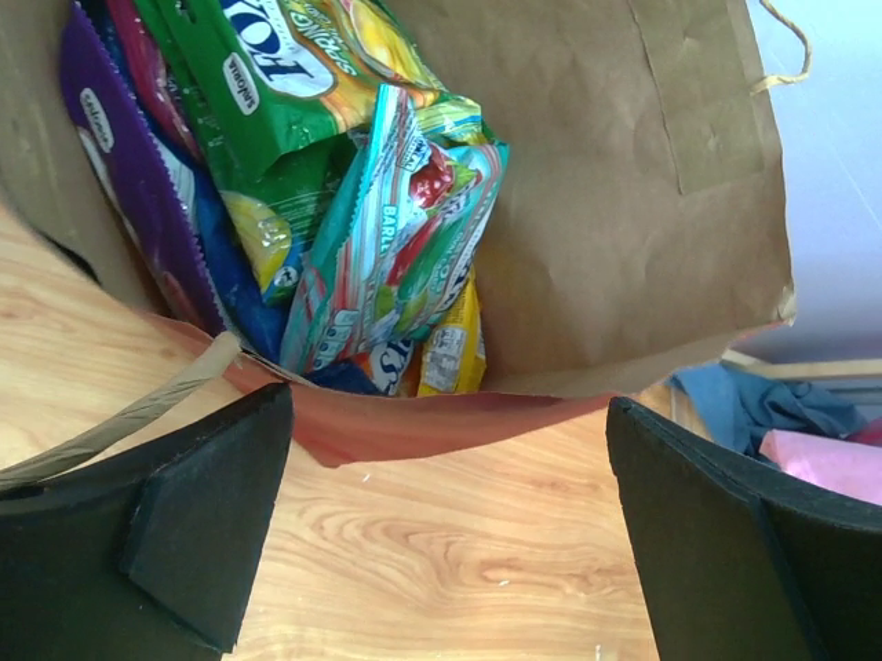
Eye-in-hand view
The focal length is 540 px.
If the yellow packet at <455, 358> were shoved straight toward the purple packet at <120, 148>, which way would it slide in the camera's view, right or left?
Left.
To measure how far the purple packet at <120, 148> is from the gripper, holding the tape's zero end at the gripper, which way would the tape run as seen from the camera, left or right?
Left.
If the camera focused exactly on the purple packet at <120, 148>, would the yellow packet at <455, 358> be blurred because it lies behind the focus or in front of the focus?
Behind the focus.
